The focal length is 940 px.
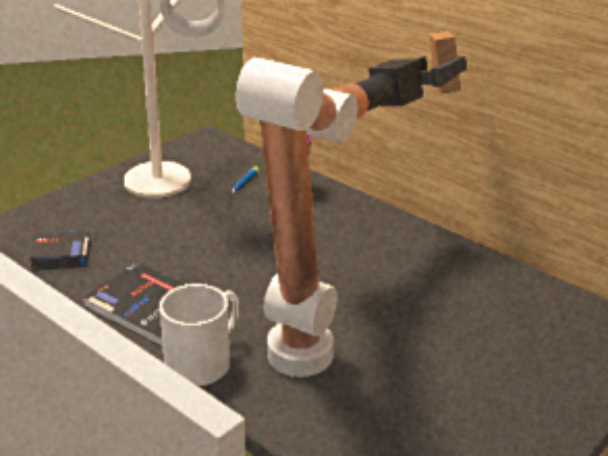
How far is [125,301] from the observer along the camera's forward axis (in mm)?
1384

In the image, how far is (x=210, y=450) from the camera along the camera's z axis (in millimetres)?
522

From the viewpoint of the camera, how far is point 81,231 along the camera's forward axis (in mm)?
1531

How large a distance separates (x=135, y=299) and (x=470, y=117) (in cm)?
65.2

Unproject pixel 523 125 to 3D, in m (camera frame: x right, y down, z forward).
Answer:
(0.365, -0.170, 1.545)

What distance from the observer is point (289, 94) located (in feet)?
3.291

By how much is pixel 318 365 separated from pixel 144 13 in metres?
0.666

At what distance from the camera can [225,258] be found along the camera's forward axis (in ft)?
4.966

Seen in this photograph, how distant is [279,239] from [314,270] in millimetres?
73

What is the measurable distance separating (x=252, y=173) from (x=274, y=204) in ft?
2.005

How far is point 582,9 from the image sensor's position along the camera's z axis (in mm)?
1391

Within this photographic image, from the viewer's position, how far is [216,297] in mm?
1272

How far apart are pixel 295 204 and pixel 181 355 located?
0.889 ft

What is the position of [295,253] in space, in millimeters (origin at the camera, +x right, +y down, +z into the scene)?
(-10, 32, 1168)

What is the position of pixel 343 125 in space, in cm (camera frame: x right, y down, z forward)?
(5.4, -14.2, 128.8)

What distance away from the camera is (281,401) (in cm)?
123.4

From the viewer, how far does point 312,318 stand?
3.991 feet
